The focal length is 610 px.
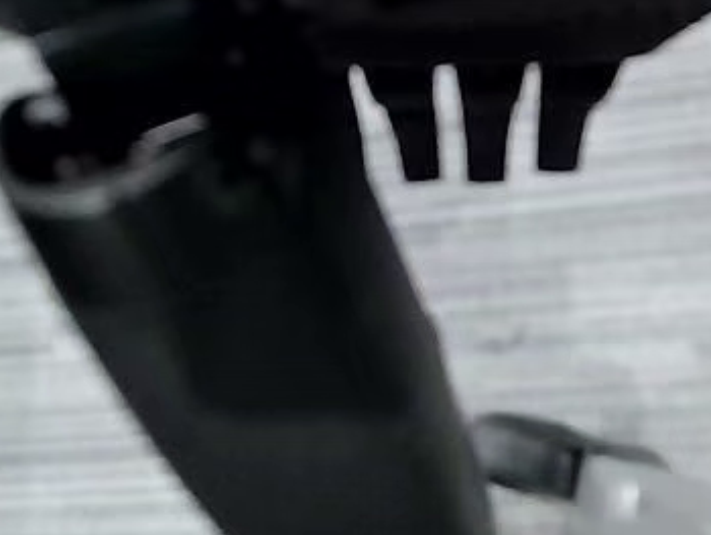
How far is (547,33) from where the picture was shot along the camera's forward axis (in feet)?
0.22

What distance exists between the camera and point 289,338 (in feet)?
0.34

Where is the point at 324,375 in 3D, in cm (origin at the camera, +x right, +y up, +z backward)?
(-0.5, -1.8, -10.9)

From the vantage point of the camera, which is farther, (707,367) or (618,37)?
(707,367)

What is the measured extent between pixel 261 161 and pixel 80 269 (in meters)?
0.03

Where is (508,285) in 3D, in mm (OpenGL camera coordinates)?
(161, -20, -635)

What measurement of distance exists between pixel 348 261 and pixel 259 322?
1.6cm

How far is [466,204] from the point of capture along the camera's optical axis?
2.144ft

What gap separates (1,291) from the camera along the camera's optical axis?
86.4 cm

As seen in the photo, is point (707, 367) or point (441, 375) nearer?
point (441, 375)

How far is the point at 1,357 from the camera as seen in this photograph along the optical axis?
859mm

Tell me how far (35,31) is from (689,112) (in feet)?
2.12

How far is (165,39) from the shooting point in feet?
0.22

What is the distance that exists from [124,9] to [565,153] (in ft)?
0.33

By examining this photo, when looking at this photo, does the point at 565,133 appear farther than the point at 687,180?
No

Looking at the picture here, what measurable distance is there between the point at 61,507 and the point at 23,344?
195 millimetres

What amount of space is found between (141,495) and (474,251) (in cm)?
46.2

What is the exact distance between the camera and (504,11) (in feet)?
0.21

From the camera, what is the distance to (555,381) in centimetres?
61.8

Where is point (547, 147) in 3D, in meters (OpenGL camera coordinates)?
(0.043, 0.027, -0.133)

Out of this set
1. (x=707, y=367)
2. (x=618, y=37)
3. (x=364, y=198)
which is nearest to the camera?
(x=618, y=37)

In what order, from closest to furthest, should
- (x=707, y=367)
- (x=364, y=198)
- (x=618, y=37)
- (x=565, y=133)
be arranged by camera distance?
(x=618, y=37), (x=364, y=198), (x=565, y=133), (x=707, y=367)

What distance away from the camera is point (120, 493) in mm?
784
